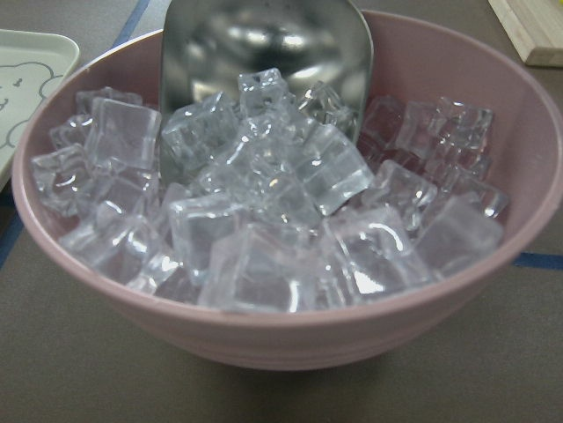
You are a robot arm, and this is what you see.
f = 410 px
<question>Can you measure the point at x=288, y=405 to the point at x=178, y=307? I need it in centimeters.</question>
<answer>It's about 11.1 cm.</answer>
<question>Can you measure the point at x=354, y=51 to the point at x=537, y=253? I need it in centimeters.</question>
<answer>It's about 16.3 cm.</answer>
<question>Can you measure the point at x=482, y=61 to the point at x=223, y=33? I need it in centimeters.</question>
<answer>It's about 12.6 cm.</answer>
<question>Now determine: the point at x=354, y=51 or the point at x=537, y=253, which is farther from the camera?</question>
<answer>I'd go with the point at x=537, y=253.</answer>
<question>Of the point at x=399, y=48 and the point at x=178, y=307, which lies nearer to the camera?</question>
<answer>The point at x=178, y=307 sits closer.</answer>
